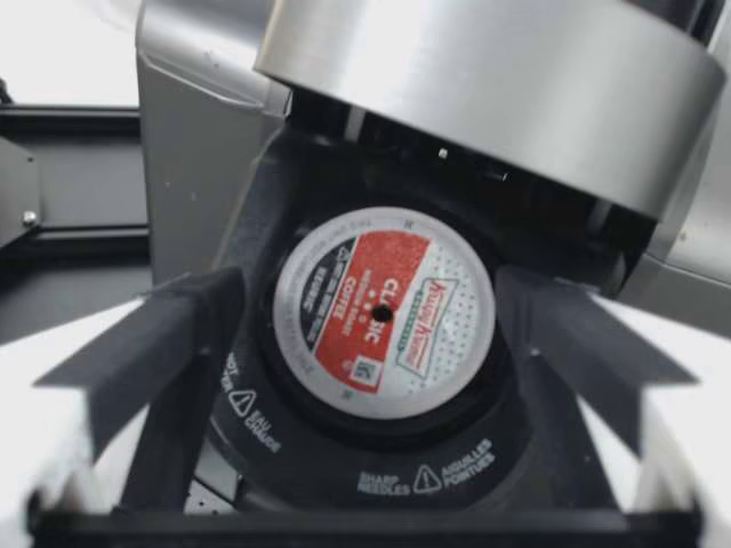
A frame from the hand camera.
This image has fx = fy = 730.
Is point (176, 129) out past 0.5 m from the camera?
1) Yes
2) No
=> 2
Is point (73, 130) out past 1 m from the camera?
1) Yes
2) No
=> 2
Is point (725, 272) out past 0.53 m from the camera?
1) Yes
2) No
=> 2
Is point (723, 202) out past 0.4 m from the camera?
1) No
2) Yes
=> 1
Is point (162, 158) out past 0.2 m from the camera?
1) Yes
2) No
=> 1
